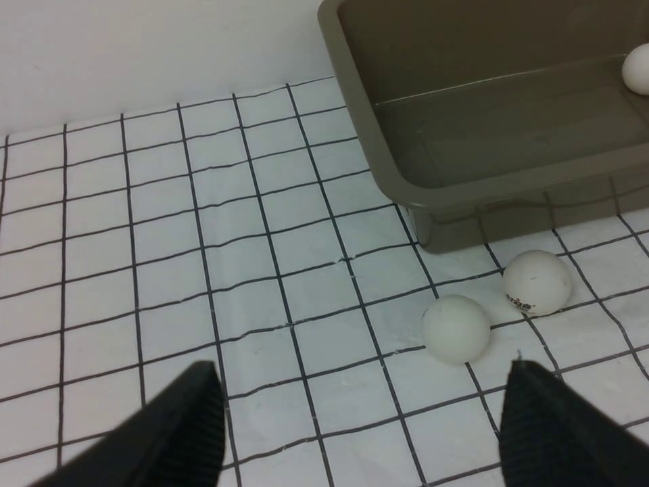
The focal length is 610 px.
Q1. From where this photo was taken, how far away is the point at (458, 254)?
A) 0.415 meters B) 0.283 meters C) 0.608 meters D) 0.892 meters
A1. A) 0.415 meters

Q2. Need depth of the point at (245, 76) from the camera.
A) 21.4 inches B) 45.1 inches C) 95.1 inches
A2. A) 21.4 inches

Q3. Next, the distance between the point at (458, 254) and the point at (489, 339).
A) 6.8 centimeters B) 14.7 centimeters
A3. A) 6.8 centimeters

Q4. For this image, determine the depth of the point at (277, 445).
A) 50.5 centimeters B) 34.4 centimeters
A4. B) 34.4 centimeters

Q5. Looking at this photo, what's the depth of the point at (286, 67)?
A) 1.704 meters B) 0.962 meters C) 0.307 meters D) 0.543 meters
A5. D) 0.543 meters

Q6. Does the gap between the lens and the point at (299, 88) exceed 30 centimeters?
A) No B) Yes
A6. B) Yes

